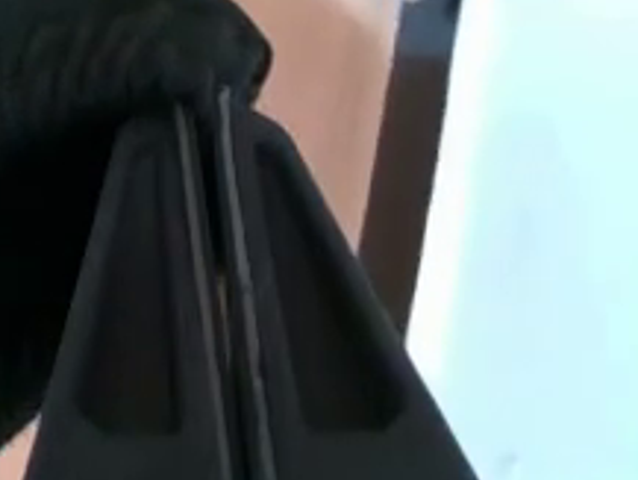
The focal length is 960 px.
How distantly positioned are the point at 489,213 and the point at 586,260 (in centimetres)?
11.5

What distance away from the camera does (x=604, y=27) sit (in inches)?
31.19

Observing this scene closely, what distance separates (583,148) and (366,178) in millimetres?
221

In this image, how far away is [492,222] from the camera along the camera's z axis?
32.33 inches

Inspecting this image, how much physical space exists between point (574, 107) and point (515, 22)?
0.132 m

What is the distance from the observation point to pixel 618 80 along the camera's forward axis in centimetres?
76.2

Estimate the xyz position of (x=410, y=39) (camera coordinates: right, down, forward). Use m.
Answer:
(0.088, -0.198, 0.963)

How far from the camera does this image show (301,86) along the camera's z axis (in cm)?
90.5

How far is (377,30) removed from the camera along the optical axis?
3.148 feet

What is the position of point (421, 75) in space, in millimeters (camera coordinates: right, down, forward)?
(97, -160, 947)

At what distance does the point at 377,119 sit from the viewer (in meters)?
0.944

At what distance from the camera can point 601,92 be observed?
2.533 feet

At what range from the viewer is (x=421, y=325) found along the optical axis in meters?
0.846

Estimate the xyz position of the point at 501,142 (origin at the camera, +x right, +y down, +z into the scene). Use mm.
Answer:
(151, -83, 848)

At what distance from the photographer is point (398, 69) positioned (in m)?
0.958
